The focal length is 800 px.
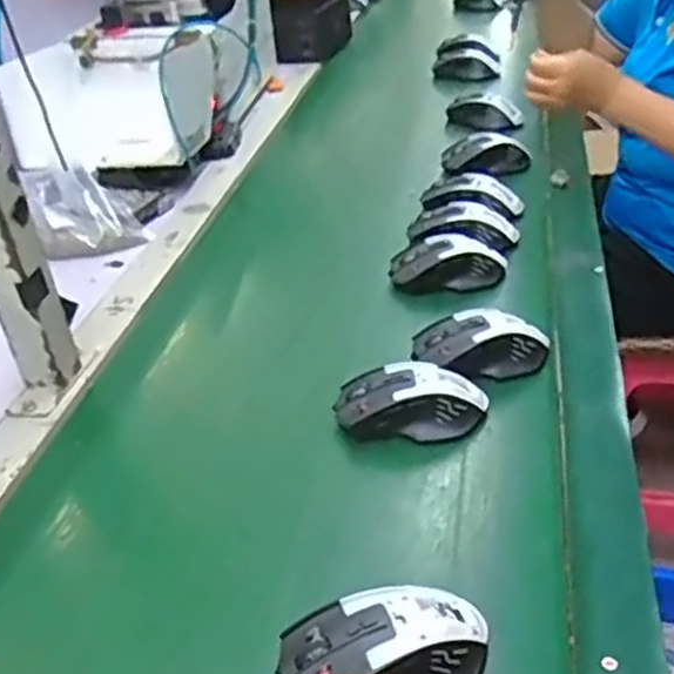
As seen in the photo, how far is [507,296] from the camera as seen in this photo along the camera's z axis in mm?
822

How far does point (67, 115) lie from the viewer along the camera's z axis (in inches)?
45.61

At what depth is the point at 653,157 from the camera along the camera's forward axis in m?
1.118

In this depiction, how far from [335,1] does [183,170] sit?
2.551ft

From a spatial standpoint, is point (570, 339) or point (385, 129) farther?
point (385, 129)

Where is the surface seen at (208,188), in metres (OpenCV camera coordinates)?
(-0.169, -0.193, 1.092)

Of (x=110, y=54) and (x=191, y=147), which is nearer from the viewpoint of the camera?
(x=191, y=147)

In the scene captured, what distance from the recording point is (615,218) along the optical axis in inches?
47.12

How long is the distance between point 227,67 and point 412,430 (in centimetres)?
79.7

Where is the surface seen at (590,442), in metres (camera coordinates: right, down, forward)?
(0.185, 0.077, 0.577)

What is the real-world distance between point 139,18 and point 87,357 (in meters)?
0.650

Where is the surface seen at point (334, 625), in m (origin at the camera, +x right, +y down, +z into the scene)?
(-0.002, 0.158, 0.426)

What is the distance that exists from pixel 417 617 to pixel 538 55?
780mm

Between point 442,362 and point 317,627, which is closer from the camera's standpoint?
point 317,627

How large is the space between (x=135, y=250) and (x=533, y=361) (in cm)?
49.3

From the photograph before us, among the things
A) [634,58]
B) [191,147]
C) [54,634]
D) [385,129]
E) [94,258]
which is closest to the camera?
[54,634]

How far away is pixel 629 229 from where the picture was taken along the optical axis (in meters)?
1.167

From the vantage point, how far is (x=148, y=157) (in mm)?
1155

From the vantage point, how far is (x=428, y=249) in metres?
0.802

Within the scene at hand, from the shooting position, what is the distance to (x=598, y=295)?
2.456 feet

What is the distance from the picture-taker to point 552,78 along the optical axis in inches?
39.04

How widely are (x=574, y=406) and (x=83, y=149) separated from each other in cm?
81.0

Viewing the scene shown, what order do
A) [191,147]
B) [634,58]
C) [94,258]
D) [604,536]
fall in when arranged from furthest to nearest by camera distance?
1. [634,58]
2. [191,147]
3. [94,258]
4. [604,536]
